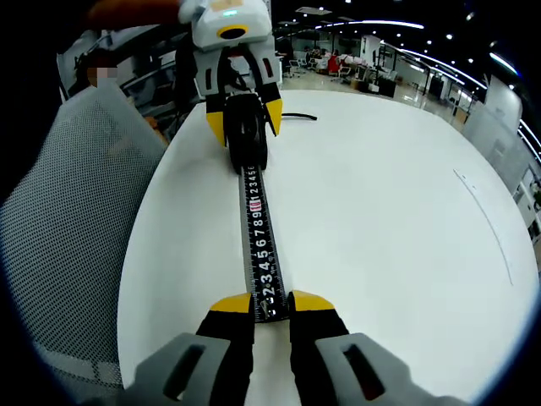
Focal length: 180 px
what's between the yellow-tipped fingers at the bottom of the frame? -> end of a black measuring tape
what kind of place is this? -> open office or lab space
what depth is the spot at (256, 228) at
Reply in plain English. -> The depth is 15.2cm.
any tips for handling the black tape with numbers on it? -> Grip it lightly by the end and keep it flat and straight so it doesn't kink or snap back.
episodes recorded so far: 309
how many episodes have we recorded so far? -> We've recorded 309 episodes so far.
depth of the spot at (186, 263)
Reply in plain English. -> Its depth is about 14.6cm.
